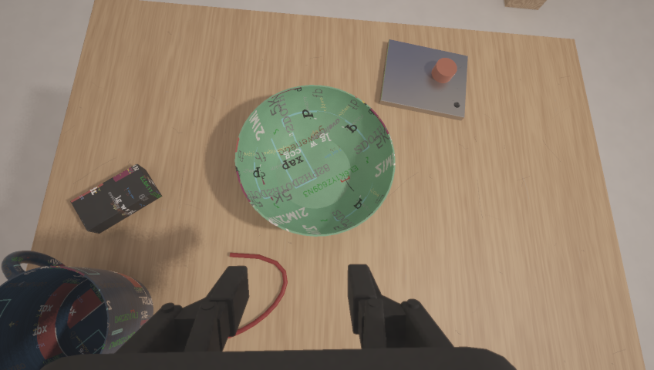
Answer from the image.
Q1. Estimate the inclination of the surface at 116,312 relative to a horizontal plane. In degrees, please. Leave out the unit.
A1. 90

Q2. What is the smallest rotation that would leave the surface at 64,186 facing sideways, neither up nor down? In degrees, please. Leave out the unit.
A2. 90

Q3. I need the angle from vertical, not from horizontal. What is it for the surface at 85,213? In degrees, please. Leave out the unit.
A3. 90

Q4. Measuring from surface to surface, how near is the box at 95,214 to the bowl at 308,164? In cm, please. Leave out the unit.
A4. 8.6

